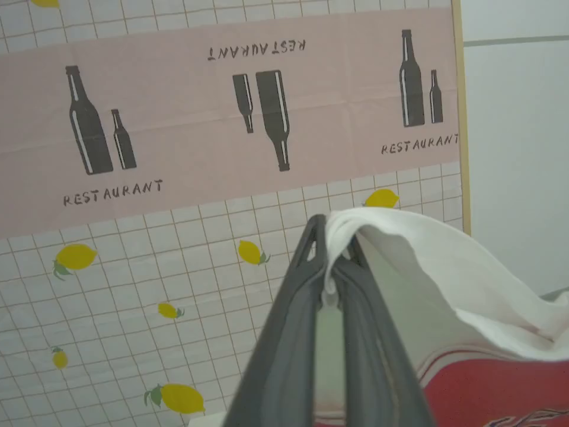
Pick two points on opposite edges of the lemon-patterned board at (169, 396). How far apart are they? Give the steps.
True size ≈ 12.2 cm
Edge pixels: (146, 392), (203, 403)
Apparent size = √((203 - 146)² + (403 - 392)²) = 58 px
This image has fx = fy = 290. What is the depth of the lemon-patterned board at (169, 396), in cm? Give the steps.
Distance from the camera = focal length × true size / apparent size = 290 × 12.2 / 58 = 61.0 cm
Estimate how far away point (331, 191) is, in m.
0.57
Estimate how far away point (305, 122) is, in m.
0.54
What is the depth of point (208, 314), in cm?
58.2
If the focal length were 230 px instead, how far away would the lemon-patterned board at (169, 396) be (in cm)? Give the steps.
Distance from the camera = focal length × true size / apparent size = 230 × 12.2 / 58 = 48.4 cm
